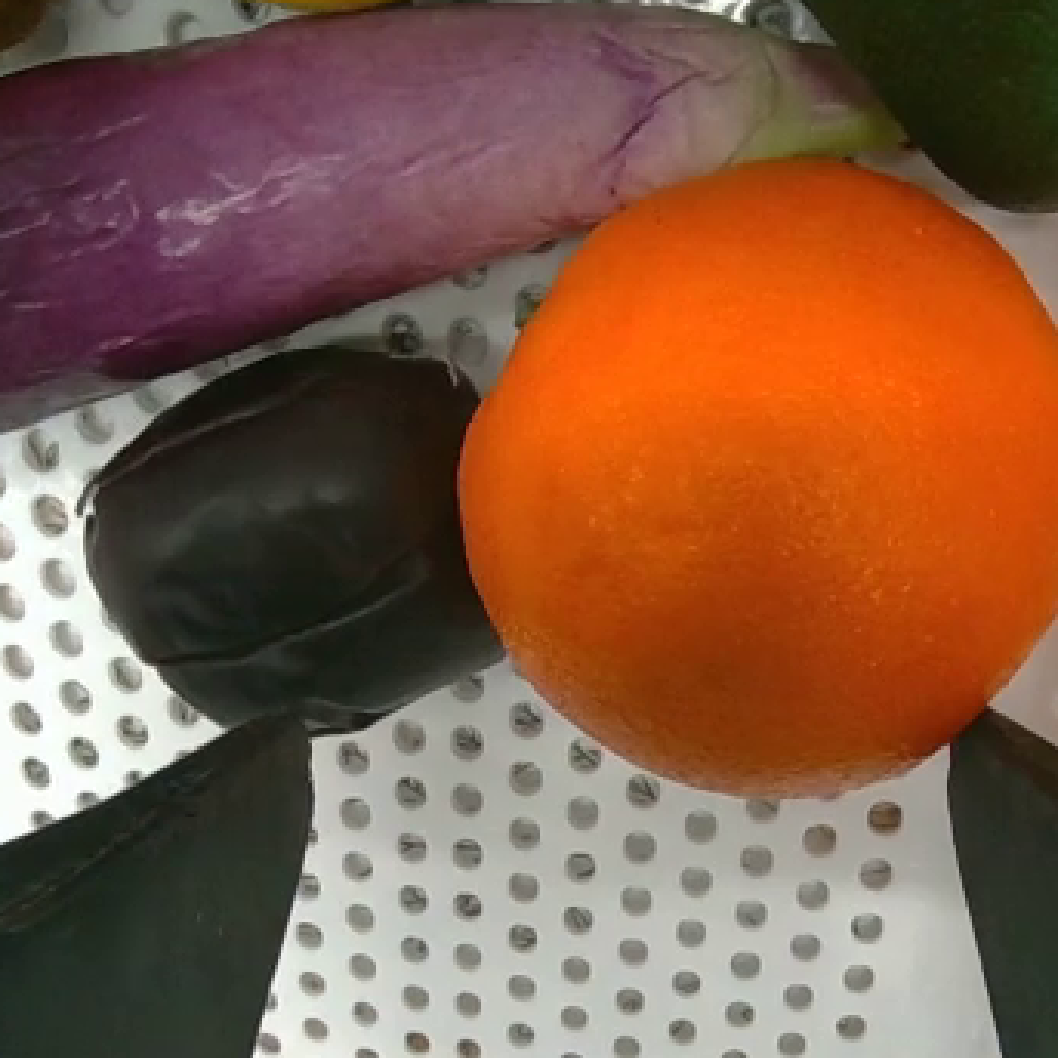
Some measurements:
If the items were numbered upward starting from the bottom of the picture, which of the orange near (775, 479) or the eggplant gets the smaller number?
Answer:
the orange
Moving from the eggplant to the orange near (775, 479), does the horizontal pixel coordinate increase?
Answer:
yes
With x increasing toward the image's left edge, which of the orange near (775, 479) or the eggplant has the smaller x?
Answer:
the orange
